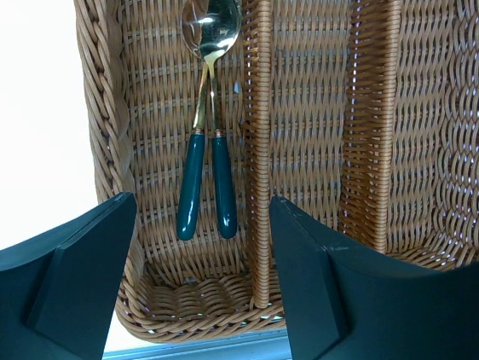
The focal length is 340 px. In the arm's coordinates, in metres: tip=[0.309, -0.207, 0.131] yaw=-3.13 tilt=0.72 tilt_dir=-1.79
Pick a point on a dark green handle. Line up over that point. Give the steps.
Dark green handle: at (189, 199)
Spot straight below the gripper: (177, 159)
Offset right in the picture ~ 0.008 m
Offset up in the picture ~ -0.029 m
Picture right, in the arm's axes = (cos(yaw), sin(yaw)) = (cos(-3.13), sin(-3.13)) = (-1.000, -0.012)
Picture up, in the arm's axes = (-sin(yaw), cos(yaw)) = (0.012, -1.000)
Move = offset right * picture right + offset up * picture up = 0.008 * (-1.000, -0.012) + (-0.029) * (0.012, -1.000) = (-0.008, 0.029) m
Target = tip + move = (0.309, -0.207) + (-0.008, 0.029) = (0.301, -0.178) m
Length of the move = sqrt((-0.008)**2 + 0.029**2) = 0.030 m
Lined up to begin with (within 0.02 m)? 0.030 >= 0.02, so no
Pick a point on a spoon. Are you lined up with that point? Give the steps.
Spoon: at (211, 11)
Spot straight below the gripper: (177, 159)
Offset right in the picture ~ 0.021 m
Offset up in the picture ~ 0.101 m
Picture right, in the arm's axes = (cos(yaw), sin(yaw)) = (cos(-3.13), sin(-3.13)) = (-1.000, -0.012)
Picture up, in the arm's axes = (-sin(yaw), cos(yaw)) = (0.012, -1.000)
Move = offset right * picture right + offset up * picture up = 0.021 * (-1.000, -0.012) + 0.101 * (0.012, -1.000) = (-0.020, -0.101) m
Target = tip + move = (0.309, -0.207) + (-0.020, -0.101) = (0.289, -0.308) m
Length of the move = sqrt((-0.020)**2 + (-0.101)**2) = 0.103 m
Lined up (within 0.02 m)? 0.103 >= 0.02, so no
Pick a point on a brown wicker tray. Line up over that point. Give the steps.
Brown wicker tray: at (352, 75)
Spot straight below the gripper: (177, 159)
Offset right in the picture ~ 0.135 m
Offset up in the picture ~ 0.063 m
Picture right, in the arm's axes = (cos(yaw), sin(yaw)) = (cos(-3.13), sin(-3.13)) = (-1.000, -0.012)
Picture up, in the arm's axes = (-sin(yaw), cos(yaw)) = (0.012, -1.000)
Move = offset right * picture right + offset up * picture up = 0.135 * (-1.000, -0.012) + 0.063 * (0.012, -1.000) = (-0.134, -0.065) m
Target = tip + move = (0.309, -0.207) + (-0.134, -0.065) = (0.175, -0.272) m
Length of the move = sqrt((-0.134)**2 + (-0.065)**2) = 0.149 m
Lined up to begin with (within 0.02 m)? 0.149 >= 0.02, so no
